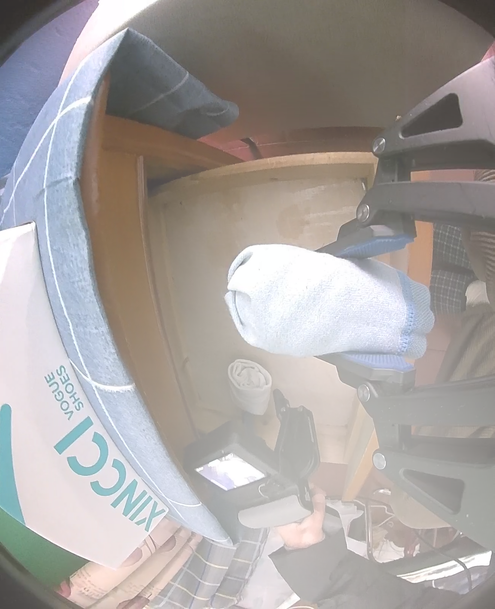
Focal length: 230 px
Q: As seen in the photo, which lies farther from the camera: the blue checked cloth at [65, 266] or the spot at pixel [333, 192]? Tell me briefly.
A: The spot at pixel [333, 192] is further.
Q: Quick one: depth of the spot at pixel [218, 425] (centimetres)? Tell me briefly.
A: 34.3 cm, roughly.
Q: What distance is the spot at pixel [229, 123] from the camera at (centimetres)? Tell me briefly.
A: About 18.2 cm from the camera.
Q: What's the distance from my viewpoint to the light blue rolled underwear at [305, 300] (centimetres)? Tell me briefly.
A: I'd say 8.5 cm.
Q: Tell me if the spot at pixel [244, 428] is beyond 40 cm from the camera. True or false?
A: false
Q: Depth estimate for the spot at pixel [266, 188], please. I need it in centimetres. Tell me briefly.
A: I'd say 24.1 cm.
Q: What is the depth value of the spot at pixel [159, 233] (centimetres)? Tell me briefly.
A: Looks like 30.1 cm.
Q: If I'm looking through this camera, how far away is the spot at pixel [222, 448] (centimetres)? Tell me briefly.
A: I'd say 16.9 cm.
